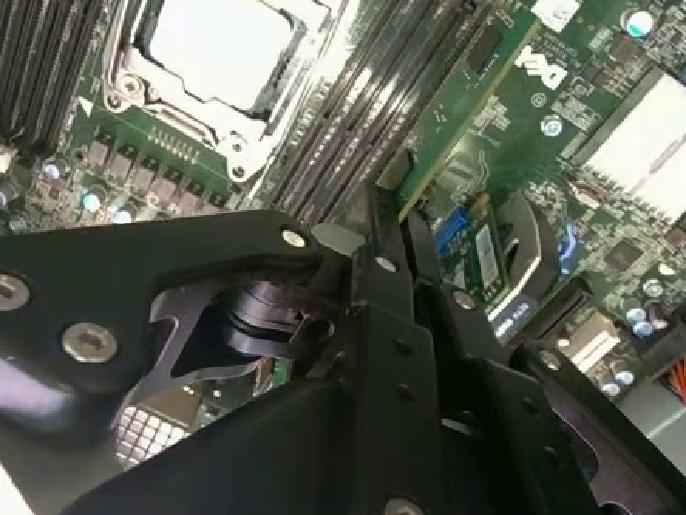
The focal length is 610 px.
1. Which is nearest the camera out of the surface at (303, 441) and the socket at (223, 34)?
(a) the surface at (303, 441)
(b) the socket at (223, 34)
(a)
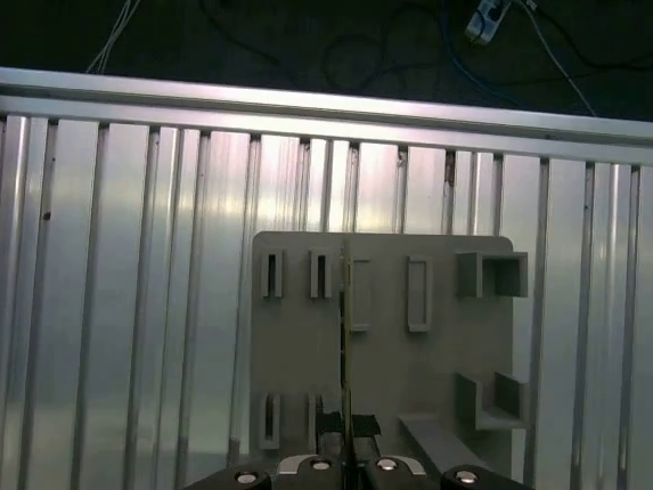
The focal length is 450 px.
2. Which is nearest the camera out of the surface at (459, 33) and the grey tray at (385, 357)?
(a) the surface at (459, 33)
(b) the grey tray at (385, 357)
(b)
